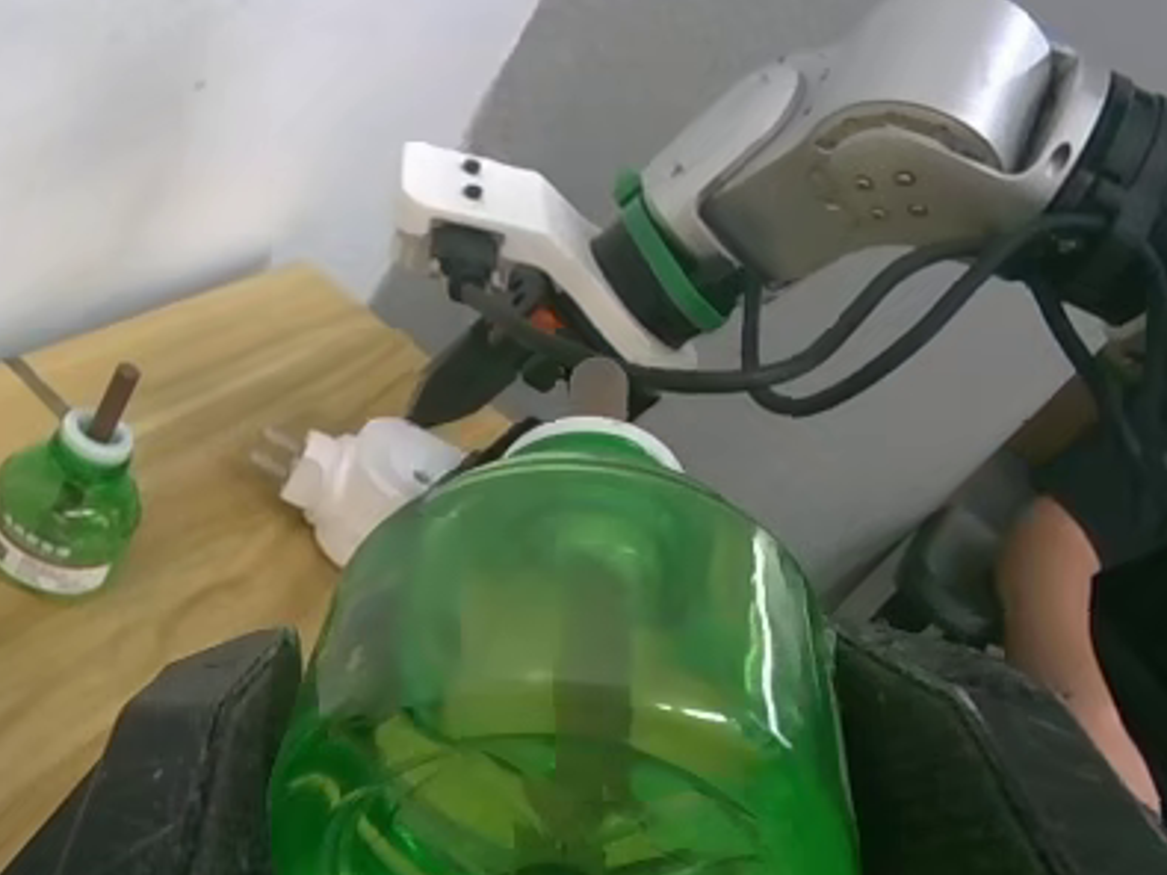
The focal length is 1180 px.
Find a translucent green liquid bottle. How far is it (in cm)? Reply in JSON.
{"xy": [562, 829], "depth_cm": 8.2}
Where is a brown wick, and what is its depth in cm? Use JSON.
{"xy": [110, 418], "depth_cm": 32.5}
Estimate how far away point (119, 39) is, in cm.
37.1
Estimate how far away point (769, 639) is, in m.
0.086
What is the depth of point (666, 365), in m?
0.368
